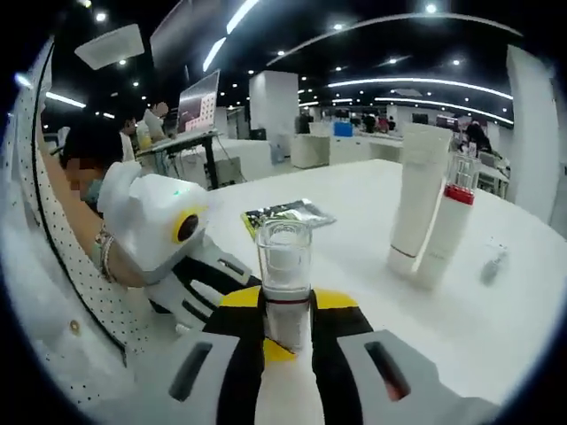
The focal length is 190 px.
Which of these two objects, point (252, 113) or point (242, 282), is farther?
point (252, 113)

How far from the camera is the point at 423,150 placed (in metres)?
0.150

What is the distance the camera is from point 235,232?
336 mm

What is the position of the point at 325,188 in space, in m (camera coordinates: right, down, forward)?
(0.113, -0.060, 0.541)

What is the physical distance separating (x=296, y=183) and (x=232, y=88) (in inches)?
231.18

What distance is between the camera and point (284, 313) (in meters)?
0.101

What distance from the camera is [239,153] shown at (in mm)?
1961

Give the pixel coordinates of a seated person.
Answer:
(85, 168)

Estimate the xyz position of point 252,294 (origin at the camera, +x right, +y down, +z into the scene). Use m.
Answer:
(-0.020, 0.049, 0.098)

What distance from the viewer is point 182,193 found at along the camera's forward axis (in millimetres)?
111

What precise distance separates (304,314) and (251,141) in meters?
2.415

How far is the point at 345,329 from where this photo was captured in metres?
0.067

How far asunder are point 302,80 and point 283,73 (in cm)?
95.1

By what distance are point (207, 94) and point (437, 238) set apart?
31.31 inches

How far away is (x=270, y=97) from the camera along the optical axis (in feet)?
14.005

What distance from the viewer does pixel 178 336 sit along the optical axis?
13.9 cm

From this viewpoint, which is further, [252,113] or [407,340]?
[252,113]

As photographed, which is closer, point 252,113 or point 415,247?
point 415,247
